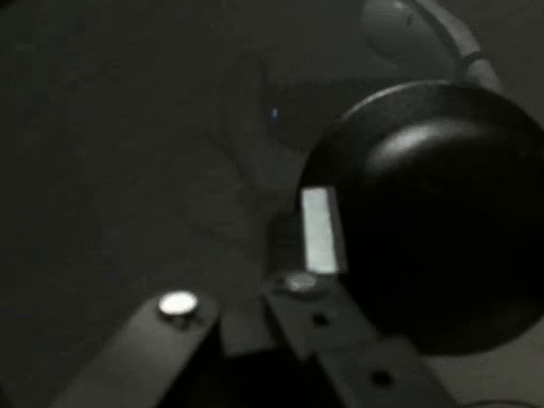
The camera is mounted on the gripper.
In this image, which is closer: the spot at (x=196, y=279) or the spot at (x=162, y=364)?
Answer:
The spot at (x=162, y=364).
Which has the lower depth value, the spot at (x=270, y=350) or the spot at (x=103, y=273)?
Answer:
The spot at (x=270, y=350).
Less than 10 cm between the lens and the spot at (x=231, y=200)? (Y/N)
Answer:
N.
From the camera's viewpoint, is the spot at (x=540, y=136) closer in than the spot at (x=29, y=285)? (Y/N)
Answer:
Y.
